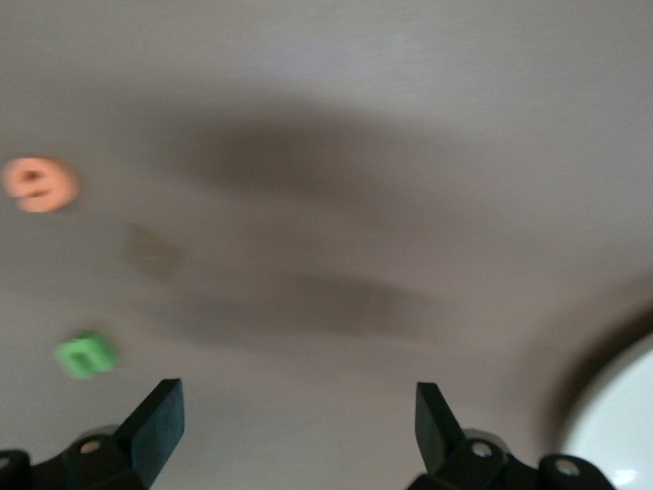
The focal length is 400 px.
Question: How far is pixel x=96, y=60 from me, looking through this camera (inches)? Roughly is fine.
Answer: Estimated at 7in.

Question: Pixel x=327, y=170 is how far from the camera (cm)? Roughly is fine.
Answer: 19cm, roughly.

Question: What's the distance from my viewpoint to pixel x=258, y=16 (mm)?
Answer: I'd estimate 167mm.

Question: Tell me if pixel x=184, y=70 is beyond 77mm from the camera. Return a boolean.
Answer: true

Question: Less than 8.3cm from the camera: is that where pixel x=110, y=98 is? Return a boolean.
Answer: false

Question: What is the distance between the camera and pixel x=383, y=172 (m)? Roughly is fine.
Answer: Looks like 0.19m.

